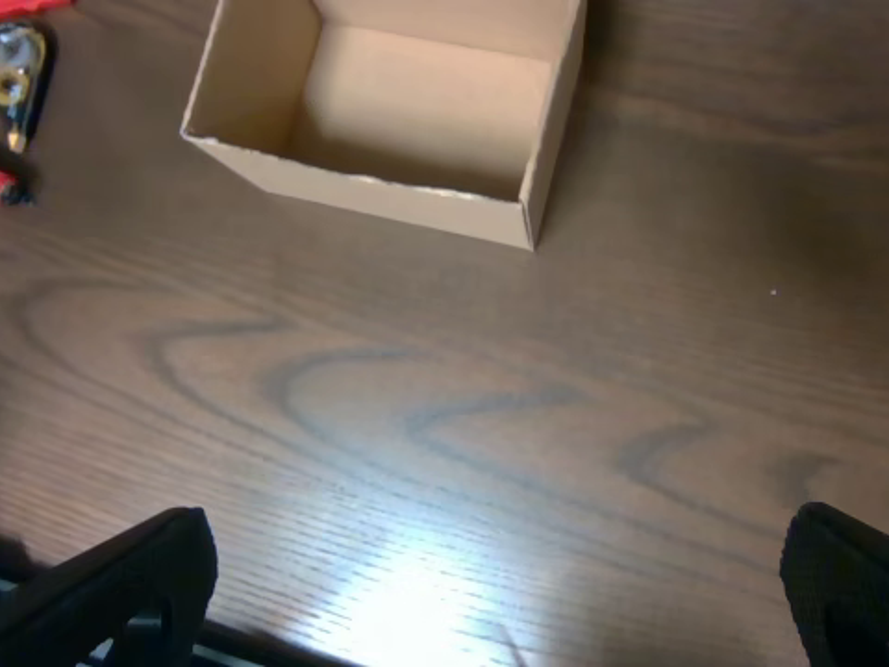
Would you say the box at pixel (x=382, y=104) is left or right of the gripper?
Left.
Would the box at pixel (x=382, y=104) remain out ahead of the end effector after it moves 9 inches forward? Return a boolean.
True
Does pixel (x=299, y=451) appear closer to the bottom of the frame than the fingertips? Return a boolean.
False.
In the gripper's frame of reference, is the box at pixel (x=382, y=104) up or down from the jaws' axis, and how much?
1.6 inches up.
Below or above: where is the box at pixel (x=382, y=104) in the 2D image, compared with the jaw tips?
Above.
